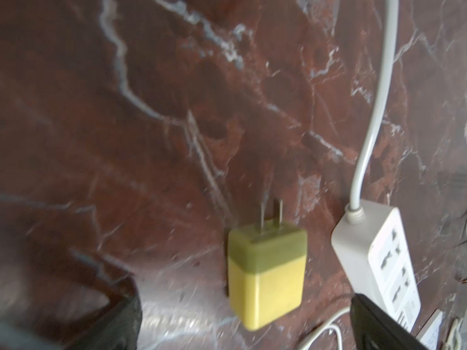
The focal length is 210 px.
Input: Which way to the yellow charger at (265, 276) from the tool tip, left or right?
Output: right
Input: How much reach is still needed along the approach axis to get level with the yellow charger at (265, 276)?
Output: approx. 0.012m
